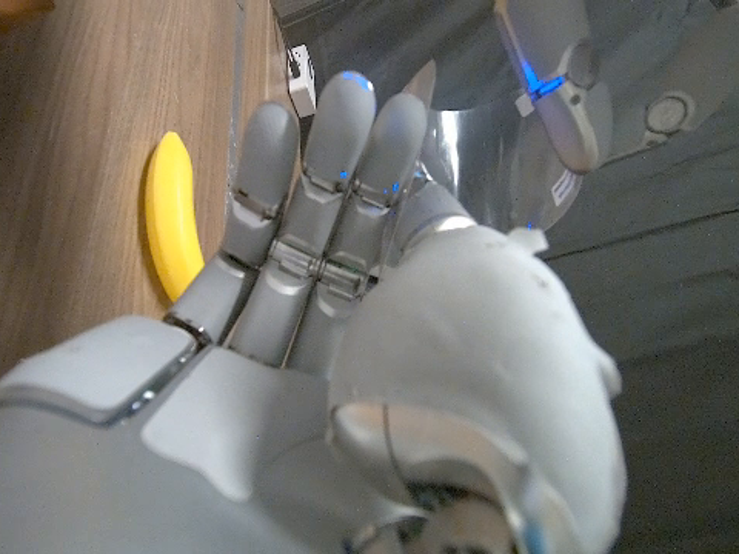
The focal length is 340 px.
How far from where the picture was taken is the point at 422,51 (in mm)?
813

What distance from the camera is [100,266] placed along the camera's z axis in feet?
0.70

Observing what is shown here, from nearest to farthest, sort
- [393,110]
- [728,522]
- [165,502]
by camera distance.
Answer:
[165,502] → [393,110] → [728,522]

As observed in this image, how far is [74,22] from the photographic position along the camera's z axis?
0.23 metres

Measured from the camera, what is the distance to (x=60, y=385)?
5.2 cm

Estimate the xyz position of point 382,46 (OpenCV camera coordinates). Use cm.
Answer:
(2.7, -50.6, 84.0)

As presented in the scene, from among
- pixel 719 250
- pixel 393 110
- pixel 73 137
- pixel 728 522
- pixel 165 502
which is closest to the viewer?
pixel 165 502

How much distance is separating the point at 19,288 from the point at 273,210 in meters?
0.17

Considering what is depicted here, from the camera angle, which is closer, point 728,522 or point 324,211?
point 324,211

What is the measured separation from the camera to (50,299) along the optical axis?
178 millimetres

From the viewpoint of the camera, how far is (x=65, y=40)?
22.0 centimetres

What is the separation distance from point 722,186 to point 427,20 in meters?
0.65

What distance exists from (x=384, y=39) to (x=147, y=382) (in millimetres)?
959

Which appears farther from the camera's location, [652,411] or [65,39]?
[652,411]

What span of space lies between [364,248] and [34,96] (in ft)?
0.78

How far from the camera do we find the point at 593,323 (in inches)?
21.87

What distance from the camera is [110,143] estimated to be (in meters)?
0.24

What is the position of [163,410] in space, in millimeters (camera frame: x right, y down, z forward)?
(-38, 23, 59)

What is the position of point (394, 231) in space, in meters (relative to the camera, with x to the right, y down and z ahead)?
(0.007, -0.012, 0.101)

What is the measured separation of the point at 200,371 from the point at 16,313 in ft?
0.56

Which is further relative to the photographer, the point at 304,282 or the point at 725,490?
the point at 725,490

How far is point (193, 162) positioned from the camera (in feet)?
1.15

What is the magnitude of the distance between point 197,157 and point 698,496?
72.3 cm
